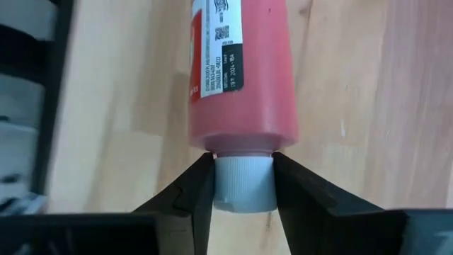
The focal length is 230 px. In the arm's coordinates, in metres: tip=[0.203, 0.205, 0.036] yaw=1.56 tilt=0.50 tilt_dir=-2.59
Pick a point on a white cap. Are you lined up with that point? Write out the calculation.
White cap: at (243, 182)
Going straight down, the gripper lands at: (247, 165)
Error right in the picture ≈ 0.001 m
Error up in the picture ≈ -0.005 m
Picture right, in the arm's axes = (cos(yaw), sin(yaw)) = (cos(1.56), sin(1.56)) = (0.011, 1.000)
Picture up, in the arm's axes = (-sin(yaw), cos(yaw)) = (-1.000, 0.011)
Move = error right · picture right + error up · picture up = 0.001 · (0.011, 1.000) + (-0.005) · (-1.000, 0.011) = (0.005, 0.001) m
Goal = tip + move = (0.203, 0.205) + (0.005, 0.001) = (0.208, 0.206) m
Length of the move = √(0.005² + 0.001²) = 0.005 m
Lined up (within 0.02 m)? 0.005 < 0.02, so yes
